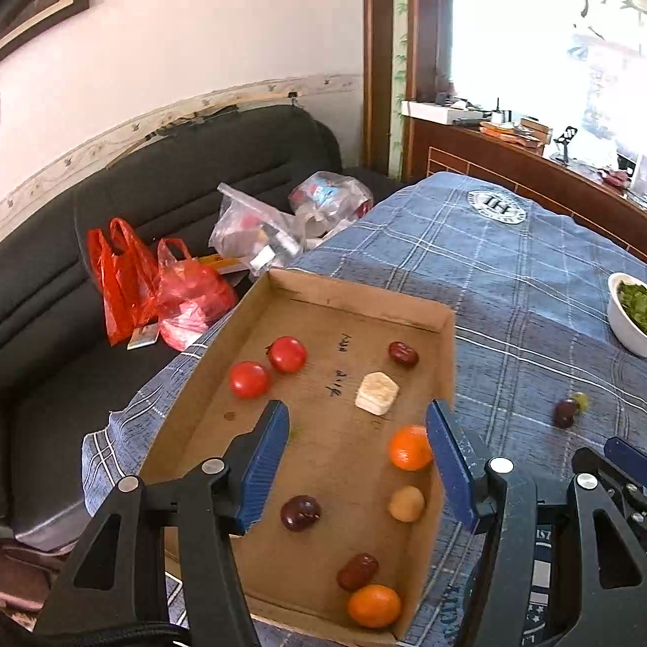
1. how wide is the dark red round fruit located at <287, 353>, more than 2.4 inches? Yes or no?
No.
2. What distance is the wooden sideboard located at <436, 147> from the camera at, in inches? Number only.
38.4
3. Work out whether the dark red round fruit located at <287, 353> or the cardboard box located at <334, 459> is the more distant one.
dark red round fruit
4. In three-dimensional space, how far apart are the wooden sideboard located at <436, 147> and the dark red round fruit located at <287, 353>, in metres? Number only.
1.052
